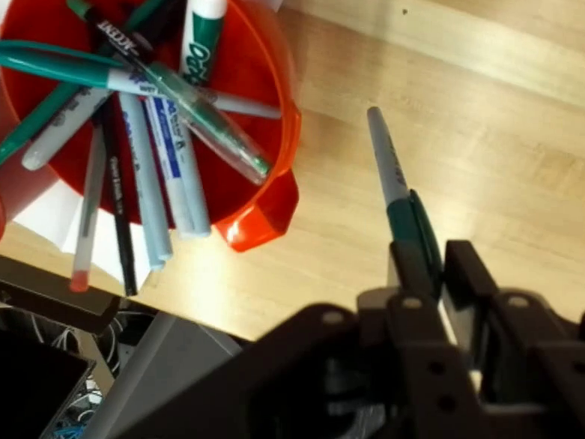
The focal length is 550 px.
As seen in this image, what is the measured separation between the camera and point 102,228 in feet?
1.366

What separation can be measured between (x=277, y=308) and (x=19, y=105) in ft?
0.724

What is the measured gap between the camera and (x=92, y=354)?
1648mm

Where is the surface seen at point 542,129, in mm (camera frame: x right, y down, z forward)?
(140, -50, 297)

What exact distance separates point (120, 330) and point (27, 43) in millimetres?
1552

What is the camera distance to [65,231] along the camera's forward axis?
42.2 cm

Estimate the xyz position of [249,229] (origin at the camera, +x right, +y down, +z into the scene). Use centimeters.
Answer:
(-2.2, 0.5, 28.7)

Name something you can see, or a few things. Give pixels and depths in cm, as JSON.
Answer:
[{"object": "green cap", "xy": [399, 212], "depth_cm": 17.7}]

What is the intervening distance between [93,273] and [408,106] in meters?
0.279

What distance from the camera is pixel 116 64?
0.272m

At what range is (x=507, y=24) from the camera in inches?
10.77

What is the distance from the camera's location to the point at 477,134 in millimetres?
308

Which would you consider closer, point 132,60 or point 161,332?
point 132,60

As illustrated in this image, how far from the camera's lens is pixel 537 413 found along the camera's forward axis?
91 millimetres

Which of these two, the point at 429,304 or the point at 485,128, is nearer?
the point at 429,304

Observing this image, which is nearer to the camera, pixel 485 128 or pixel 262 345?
pixel 262 345

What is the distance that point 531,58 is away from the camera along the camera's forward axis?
0.916 feet

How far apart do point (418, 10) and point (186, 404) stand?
248mm
